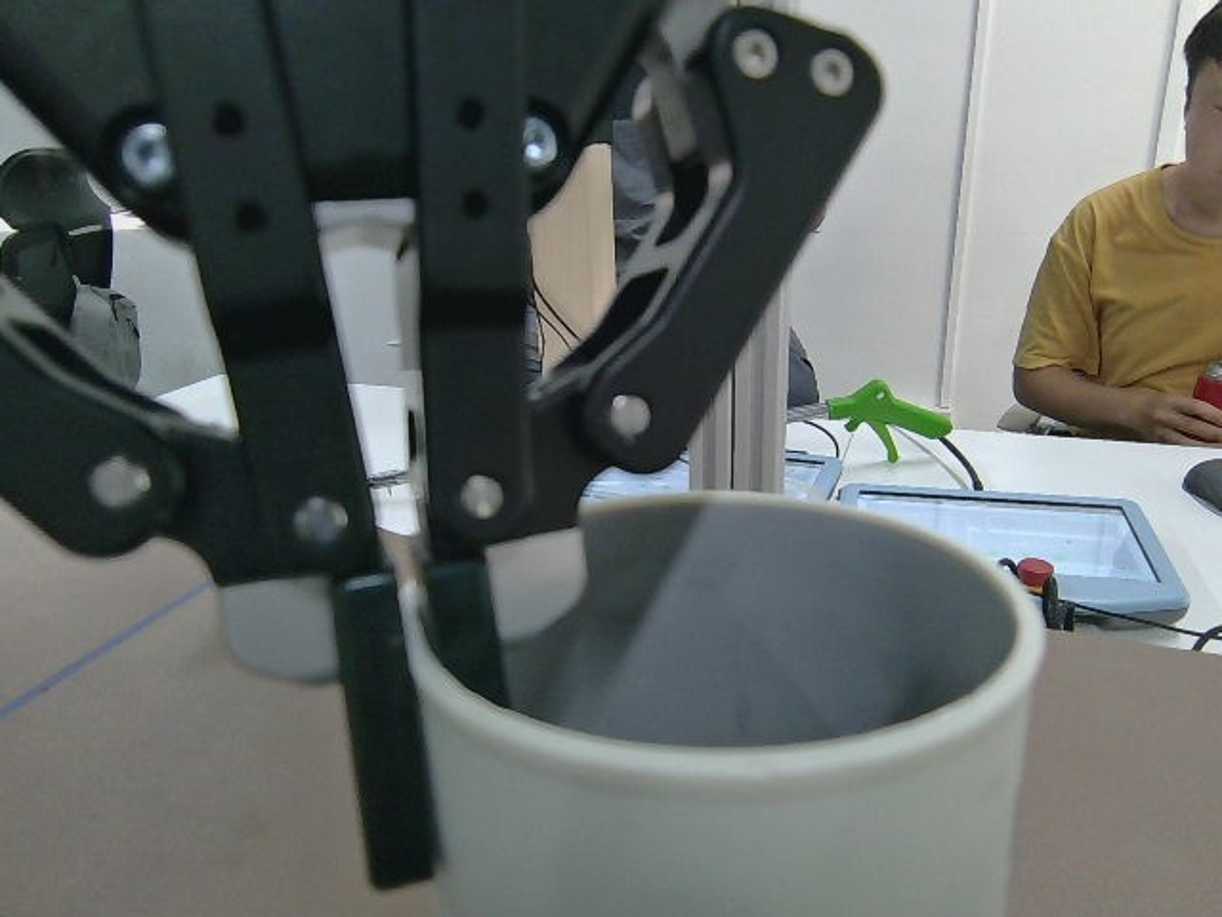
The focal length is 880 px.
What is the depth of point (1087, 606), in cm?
73.8
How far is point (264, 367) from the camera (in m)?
0.088
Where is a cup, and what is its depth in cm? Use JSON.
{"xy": [770, 721], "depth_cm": 15.2}
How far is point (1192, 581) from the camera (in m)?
0.827
